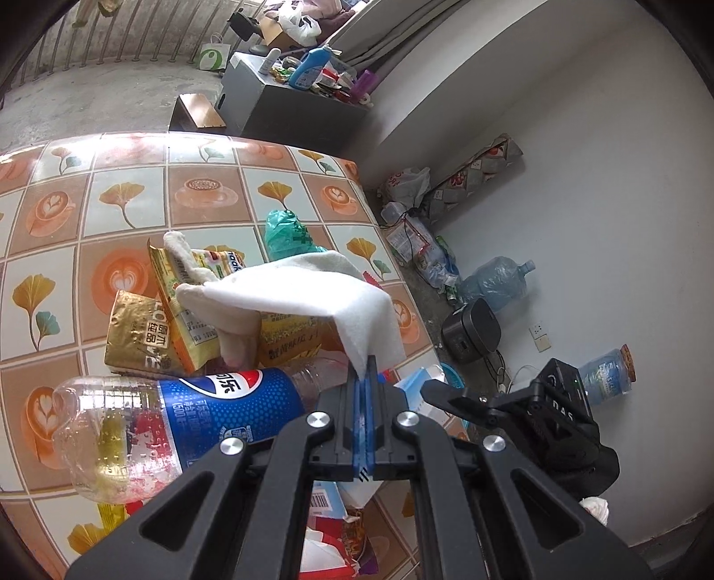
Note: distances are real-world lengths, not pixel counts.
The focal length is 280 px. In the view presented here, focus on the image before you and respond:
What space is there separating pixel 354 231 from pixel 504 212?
1389mm

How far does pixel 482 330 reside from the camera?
1145 mm

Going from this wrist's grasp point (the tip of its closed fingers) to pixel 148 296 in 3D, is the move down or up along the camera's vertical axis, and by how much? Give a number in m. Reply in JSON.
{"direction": "up", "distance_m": 0.037}

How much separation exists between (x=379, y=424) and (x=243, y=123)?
102.3 cm

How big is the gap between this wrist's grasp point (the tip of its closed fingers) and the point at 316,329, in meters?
0.087

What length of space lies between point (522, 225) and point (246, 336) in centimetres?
161.0

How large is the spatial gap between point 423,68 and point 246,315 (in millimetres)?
1351

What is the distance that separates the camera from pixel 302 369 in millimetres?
183

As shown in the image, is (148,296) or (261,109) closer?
(148,296)

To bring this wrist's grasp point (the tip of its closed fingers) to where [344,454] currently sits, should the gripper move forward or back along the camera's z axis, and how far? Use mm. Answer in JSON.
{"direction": "back", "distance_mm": 61}

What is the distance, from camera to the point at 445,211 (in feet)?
5.105

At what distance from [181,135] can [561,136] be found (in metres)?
1.715

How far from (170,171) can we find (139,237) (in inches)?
4.14

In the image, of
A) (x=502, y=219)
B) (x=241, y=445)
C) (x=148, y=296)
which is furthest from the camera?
(x=502, y=219)

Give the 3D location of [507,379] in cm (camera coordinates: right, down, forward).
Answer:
(96.4, 51.3, 152.4)

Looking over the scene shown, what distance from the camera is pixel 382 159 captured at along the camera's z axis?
128.2 cm

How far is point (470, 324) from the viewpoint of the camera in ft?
3.692

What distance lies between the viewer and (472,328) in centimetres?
112.0

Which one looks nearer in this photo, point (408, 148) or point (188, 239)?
point (188, 239)

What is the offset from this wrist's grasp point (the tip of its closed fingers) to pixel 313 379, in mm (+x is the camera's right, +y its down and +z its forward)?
(-29, 19, 50)

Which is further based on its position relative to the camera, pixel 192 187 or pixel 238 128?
pixel 238 128

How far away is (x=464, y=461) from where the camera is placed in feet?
0.216

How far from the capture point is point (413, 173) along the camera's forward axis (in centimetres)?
137.9

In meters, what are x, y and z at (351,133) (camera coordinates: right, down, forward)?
(-0.025, -0.802, 1.163)

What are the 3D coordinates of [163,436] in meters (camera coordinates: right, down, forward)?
(-0.094, 0.067, 0.098)

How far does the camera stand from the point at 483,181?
1337 mm

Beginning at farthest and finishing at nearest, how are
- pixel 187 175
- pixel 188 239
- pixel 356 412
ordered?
pixel 187 175, pixel 188 239, pixel 356 412
